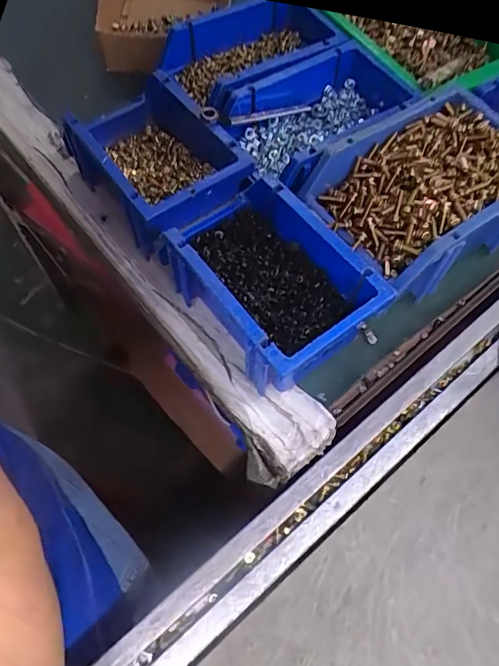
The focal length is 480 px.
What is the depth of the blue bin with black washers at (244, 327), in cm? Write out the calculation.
Edges: (214, 209), (333, 352)
True size ≈ 14.0 cm
Size in the image = √((333 - 214)² + (352 - 209)²) = 186 px
Depth = focal length × true size / size in the image = 480 × 14.0 / 186 = 36.1 cm
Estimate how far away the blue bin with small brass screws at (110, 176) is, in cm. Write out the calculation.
Edges: (66, 116), (161, 234)
True size ≈ 13.3 cm
Size in the image = √((161 - 66)² + (234 - 116)²) = 151 px
Depth = focal length × true size / size in the image = 480 × 13.3 / 151 = 42.3 cm
